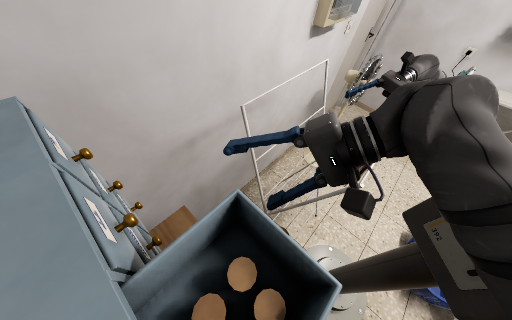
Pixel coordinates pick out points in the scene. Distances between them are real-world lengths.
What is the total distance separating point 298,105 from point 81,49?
4.754 feet

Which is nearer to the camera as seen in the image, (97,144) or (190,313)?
(190,313)

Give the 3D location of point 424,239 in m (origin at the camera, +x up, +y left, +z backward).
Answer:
(-0.264, -0.560, -0.601)

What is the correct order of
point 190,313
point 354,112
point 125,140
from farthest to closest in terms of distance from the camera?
point 354,112, point 125,140, point 190,313

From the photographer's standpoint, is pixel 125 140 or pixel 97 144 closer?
pixel 97 144

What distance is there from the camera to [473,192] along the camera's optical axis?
0.167 metres

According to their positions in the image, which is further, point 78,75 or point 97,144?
point 97,144

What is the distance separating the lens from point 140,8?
45.8cm

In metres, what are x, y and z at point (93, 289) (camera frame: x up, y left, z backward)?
(-0.091, 0.114, -0.127)

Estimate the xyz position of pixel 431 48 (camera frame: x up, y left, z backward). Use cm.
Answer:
(129.8, -204.2, -210.3)

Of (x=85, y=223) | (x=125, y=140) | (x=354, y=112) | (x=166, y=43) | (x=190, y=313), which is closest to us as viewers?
(x=85, y=223)

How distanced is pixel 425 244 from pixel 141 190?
111.3 cm

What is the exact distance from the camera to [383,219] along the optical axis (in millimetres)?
1794

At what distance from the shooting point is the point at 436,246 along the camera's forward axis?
1.843 ft

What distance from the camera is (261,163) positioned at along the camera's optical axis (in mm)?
1790

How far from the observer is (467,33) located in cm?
187.6

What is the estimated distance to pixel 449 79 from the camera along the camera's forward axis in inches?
6.71

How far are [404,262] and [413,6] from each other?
2.766m

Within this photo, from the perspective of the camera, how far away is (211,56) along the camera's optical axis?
686 mm

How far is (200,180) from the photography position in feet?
3.749

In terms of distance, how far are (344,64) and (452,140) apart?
2417 millimetres

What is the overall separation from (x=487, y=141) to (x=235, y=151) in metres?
0.271

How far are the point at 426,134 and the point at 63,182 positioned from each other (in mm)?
362
